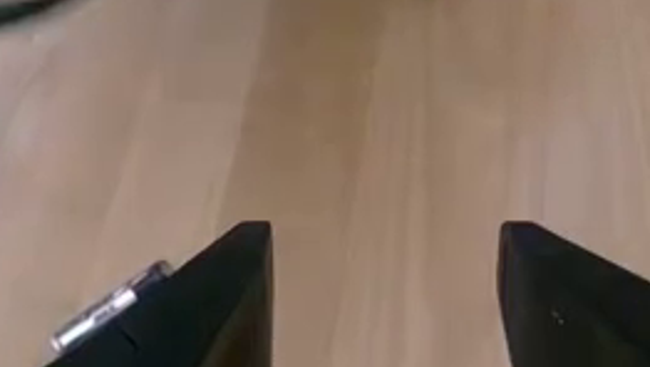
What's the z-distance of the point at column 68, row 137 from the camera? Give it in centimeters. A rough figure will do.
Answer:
around 32 centimetres
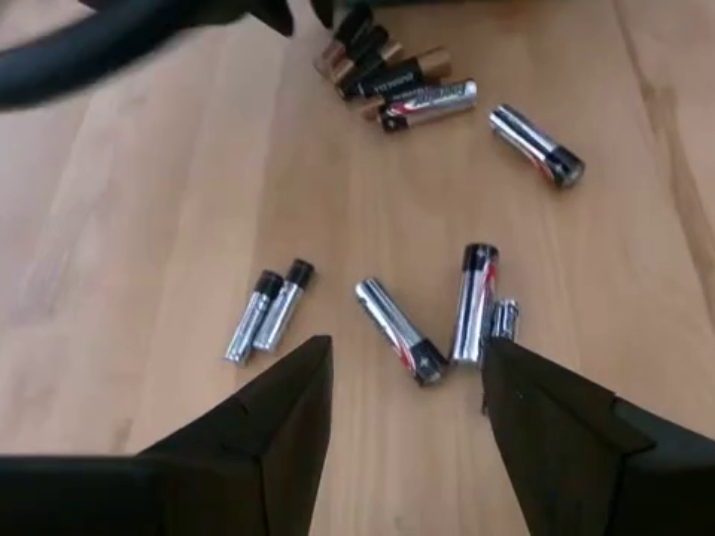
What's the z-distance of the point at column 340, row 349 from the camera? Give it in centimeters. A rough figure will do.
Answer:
around 20 centimetres
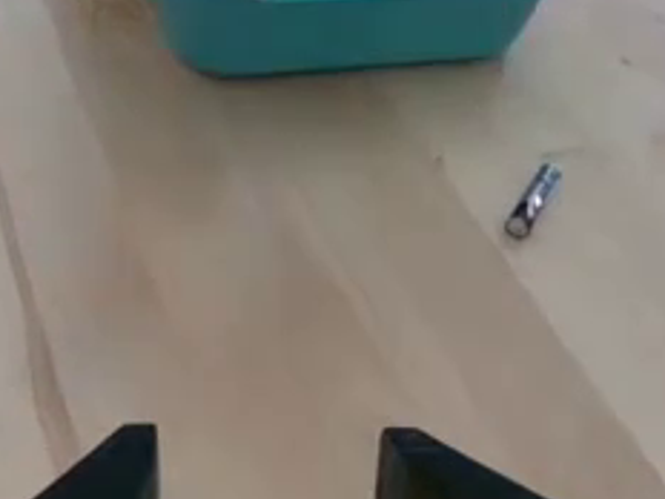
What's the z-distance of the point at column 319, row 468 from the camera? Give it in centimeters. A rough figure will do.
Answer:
around 31 centimetres
